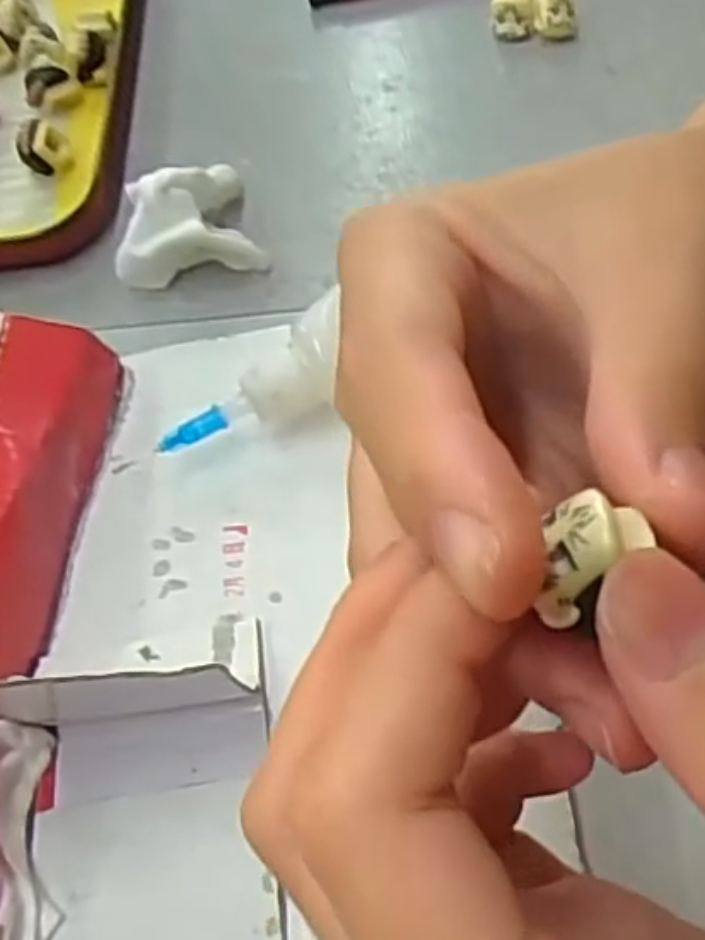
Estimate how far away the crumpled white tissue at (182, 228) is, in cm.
29.7
